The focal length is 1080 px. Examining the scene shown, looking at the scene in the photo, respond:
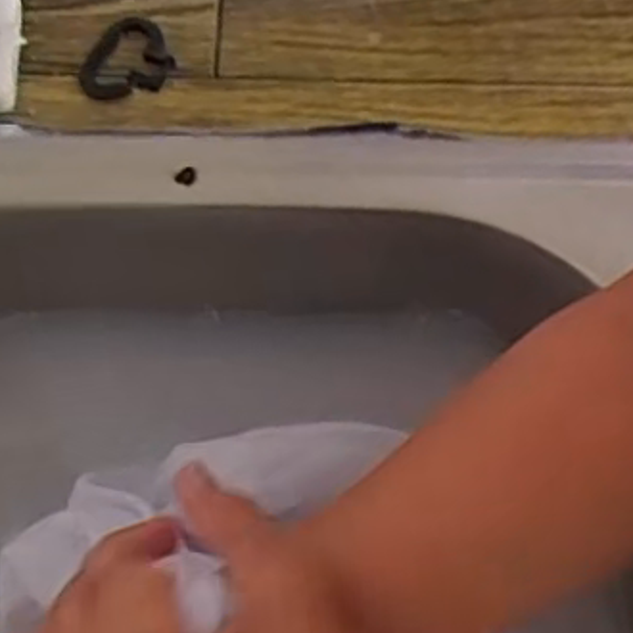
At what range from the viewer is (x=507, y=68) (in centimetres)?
45.6

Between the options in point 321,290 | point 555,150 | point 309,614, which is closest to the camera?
point 309,614

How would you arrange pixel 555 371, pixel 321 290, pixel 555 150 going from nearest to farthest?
pixel 555 371
pixel 555 150
pixel 321 290

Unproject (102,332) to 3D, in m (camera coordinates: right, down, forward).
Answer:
(-0.096, 0.008, 0.483)

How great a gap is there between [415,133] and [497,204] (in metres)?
0.04

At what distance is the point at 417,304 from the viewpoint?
18.42 inches

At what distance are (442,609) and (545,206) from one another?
6.60 inches

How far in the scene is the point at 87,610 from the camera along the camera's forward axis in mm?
307

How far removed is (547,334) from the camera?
345mm

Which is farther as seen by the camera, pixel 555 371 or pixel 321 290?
pixel 321 290

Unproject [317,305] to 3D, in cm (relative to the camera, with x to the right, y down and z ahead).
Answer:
(0.0, -0.4, 48.2)

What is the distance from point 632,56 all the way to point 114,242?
226mm

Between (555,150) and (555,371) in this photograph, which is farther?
(555,150)

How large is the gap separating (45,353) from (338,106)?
16.9cm

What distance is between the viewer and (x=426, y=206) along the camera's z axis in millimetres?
425

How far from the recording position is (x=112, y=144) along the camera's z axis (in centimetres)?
42.9

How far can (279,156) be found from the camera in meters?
0.43

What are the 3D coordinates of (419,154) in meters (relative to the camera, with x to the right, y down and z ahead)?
(0.040, -0.062, 0.429)

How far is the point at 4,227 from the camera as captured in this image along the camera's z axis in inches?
17.05

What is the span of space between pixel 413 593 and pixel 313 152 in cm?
18.1

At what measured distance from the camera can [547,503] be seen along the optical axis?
32.7 centimetres

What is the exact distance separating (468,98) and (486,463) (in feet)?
0.57

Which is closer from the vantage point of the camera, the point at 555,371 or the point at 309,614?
the point at 309,614
